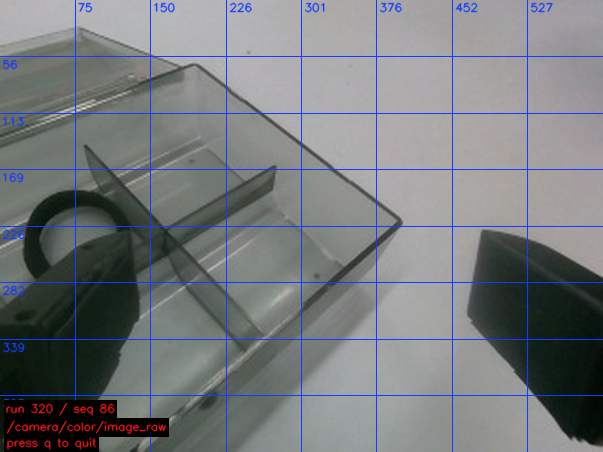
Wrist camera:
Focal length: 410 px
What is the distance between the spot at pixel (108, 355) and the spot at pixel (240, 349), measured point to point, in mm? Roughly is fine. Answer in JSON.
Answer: {"result_mm": 85}
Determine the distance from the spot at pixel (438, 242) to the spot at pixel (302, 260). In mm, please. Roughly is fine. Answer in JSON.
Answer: {"result_mm": 73}
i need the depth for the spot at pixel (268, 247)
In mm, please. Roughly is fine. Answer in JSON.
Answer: {"result_mm": 186}
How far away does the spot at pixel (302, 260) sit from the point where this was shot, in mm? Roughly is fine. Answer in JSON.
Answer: {"result_mm": 185}
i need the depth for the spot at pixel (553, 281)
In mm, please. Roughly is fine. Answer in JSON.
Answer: {"result_mm": 75}
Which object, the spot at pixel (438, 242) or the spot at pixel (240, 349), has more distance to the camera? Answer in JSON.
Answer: {"result": "spot at pixel (438, 242)"}
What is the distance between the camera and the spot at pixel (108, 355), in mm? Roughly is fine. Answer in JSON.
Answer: {"result_mm": 74}
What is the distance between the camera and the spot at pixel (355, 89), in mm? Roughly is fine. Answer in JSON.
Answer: {"result_mm": 282}
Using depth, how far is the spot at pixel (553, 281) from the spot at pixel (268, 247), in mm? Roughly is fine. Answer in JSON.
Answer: {"result_mm": 126}
